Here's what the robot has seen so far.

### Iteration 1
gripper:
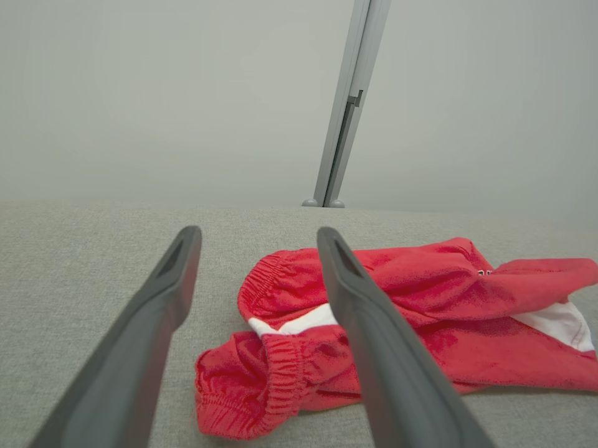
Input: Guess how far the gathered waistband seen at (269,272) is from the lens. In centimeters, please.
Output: I'd estimate 22.5 centimetres.
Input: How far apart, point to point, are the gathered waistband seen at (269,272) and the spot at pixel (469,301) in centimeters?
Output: I get 14.0 centimetres.

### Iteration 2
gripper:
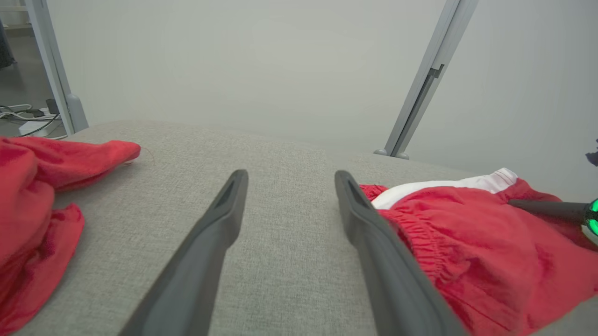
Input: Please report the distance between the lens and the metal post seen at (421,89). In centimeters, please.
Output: 61.9 centimetres or so.
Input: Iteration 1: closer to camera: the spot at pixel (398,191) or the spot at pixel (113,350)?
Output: The spot at pixel (113,350) sits closer.
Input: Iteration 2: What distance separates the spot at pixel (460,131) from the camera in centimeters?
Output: Its depth is about 66.0 centimetres.
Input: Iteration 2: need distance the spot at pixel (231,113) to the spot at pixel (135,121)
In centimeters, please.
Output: They're about 31.9 centimetres apart.
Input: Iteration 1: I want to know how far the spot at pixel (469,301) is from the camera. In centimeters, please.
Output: The camera is 22.1 centimetres from the spot at pixel (469,301).
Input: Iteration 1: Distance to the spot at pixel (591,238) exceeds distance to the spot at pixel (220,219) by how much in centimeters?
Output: The spot at pixel (591,238) is farther by 14.6 centimetres.
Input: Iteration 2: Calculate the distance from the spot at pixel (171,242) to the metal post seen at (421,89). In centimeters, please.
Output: About 67.1 centimetres apart.
